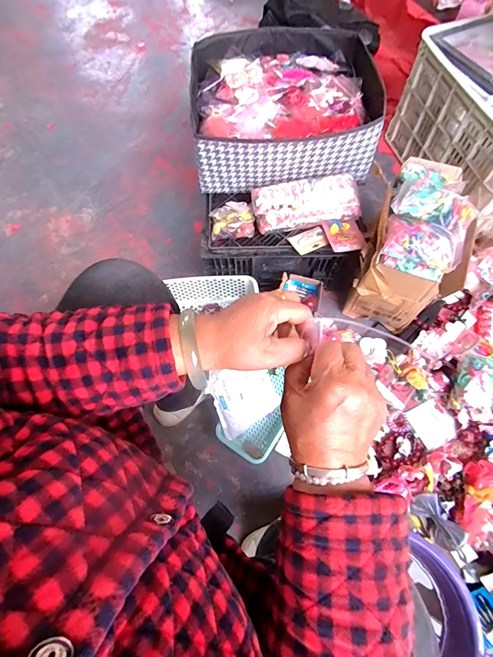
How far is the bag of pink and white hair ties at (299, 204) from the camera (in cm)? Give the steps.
Edge pixels: (253, 212), (357, 195)
Physical size ≈ 23.6 cm
Size in pixels = √((357 − 253)² + (212 − 195)²) = 105 px
Focal length ≈ 340 px
Depth = focal length × physical size / size in pixels = 340 × 23.6 / 105 = 76.4 cm
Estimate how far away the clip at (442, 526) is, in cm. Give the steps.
Edge pixels: (416, 495), (458, 550)
Physical size ≈ 13.9 cm
Size in pixels = √((458 − 416)² + (550 − 495)²) = 69 px
Depth = focal length × physical size / size in pixels = 340 × 13.9 / 69 = 68.5 cm
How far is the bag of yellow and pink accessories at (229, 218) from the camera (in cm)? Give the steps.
Edge pixels: (210, 217), (254, 217)
Physical size ≈ 10.2 cm
Size in pixels = 254 − 210 = 44 px
Depth = focal length × physical size / size in pixels = 340 × 10.2 / 44 = 78.8 cm
